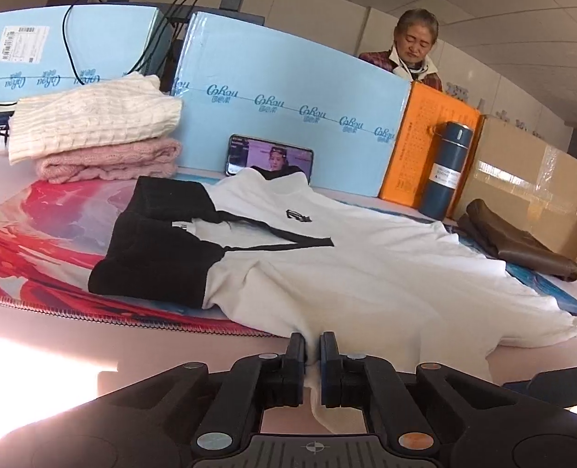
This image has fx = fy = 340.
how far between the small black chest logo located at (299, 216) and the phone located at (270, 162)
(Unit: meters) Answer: 0.229
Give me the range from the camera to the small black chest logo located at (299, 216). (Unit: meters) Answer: 0.394
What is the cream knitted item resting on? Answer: A folded pink knit
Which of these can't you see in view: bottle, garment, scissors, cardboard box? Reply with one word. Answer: Scissors
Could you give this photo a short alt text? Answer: A black gripper holds part of a white and black garment on a table, with boxes and a person behind it.
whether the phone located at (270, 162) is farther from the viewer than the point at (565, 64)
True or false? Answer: False
